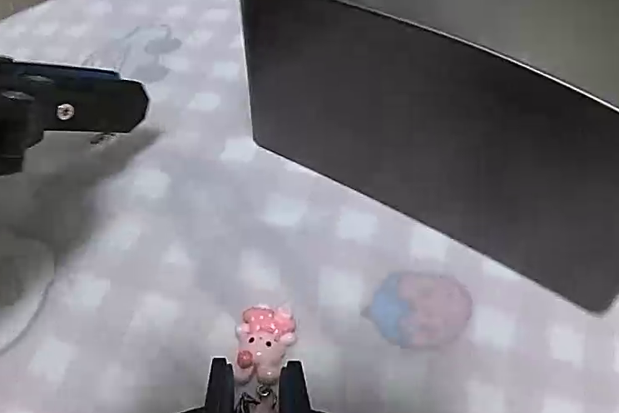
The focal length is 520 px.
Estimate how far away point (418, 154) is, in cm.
14.1
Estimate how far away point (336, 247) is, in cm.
15.7
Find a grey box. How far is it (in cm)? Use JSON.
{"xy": [459, 76], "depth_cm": 11.3}
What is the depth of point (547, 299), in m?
0.14
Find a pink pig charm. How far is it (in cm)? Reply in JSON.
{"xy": [264, 331], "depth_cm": 13.8}
